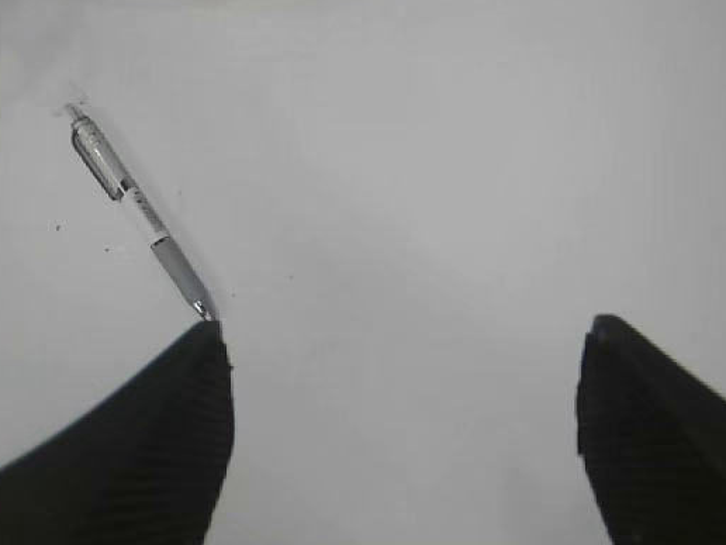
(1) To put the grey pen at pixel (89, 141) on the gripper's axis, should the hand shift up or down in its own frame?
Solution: down
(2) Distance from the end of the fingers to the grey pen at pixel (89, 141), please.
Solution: 33 centimeters
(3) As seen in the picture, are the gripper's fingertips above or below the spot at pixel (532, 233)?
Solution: below
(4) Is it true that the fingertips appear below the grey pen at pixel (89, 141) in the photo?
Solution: yes
